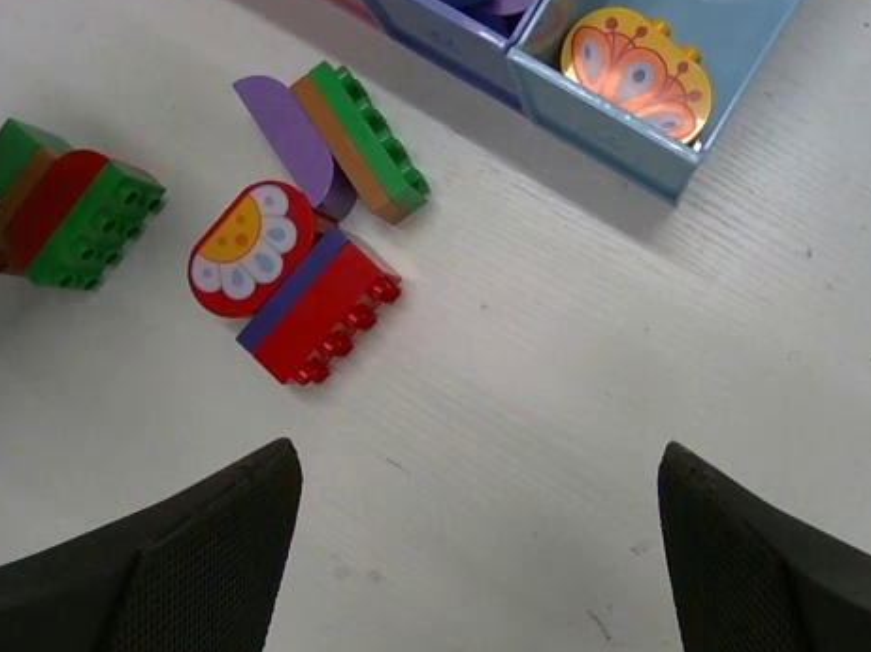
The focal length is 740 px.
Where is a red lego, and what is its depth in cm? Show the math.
Pixel: (74, 172)
Edges: (9, 254), (89, 152)
Size in pixels = √((89 − 9)² + (254 − 152)²) = 130 px
Real size ≈ 5.8 cm
Depth = focal length × real size / size in pixels = 740 × 5.8 / 130 = 33.0 cm
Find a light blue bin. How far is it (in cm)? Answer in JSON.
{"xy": [726, 2], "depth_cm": 30.4}
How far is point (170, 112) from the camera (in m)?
0.342
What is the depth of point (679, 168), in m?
0.257
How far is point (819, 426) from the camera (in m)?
0.309
